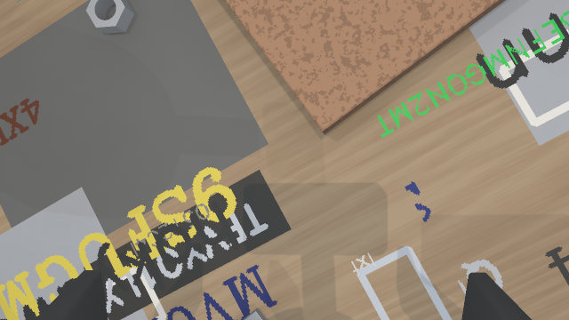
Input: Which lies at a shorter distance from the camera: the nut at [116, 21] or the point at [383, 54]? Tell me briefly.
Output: The nearer one is the point at [383, 54].
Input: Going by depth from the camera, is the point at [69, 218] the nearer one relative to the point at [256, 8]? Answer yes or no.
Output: No
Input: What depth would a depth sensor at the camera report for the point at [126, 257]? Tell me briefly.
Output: About 0.223 m from the camera.
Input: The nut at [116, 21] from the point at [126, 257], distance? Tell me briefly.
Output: 0.126 m
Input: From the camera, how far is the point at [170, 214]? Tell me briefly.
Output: Depth: 0.219 m.
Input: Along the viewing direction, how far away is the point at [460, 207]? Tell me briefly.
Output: 0.198 m, roughly.
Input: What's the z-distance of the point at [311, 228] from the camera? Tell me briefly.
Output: The depth is 0.208 m.
